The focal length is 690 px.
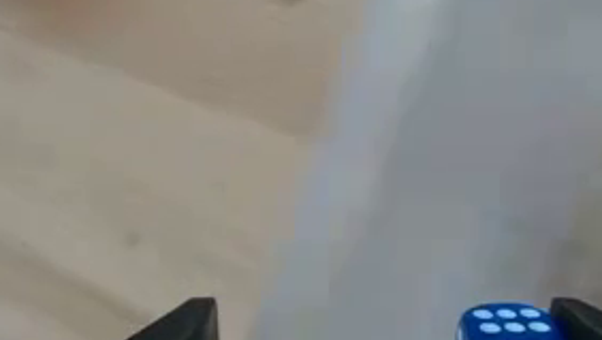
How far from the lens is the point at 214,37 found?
278 millimetres

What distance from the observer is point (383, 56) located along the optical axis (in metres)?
0.247

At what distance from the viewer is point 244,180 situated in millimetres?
274

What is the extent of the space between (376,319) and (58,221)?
156 mm

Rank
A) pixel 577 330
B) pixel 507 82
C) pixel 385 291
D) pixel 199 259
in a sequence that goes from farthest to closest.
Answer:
pixel 199 259 > pixel 385 291 > pixel 507 82 > pixel 577 330

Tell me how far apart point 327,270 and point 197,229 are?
6.0cm

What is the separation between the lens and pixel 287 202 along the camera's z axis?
0.265m

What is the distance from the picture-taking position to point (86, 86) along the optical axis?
30.8 centimetres

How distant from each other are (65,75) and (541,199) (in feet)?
0.686

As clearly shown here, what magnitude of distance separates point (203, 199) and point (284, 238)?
3.9cm

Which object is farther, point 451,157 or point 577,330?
point 451,157

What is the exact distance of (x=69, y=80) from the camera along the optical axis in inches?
12.29

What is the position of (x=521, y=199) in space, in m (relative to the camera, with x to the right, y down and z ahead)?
(0.073, 0.010, 0.226)

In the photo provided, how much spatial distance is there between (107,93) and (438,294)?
0.164m

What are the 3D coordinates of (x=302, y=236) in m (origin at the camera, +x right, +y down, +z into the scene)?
(0.001, 0.025, 0.263)

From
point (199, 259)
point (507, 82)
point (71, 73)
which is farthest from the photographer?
point (71, 73)

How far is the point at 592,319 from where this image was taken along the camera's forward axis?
0.095 metres

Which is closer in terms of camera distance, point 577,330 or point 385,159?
point 577,330

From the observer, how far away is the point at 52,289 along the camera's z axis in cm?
32.1

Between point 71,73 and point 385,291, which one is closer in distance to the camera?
point 385,291

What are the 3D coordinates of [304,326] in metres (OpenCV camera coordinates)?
(0.001, 0.060, 0.263)

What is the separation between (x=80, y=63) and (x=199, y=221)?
0.296ft

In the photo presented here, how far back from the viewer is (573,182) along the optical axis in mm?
219
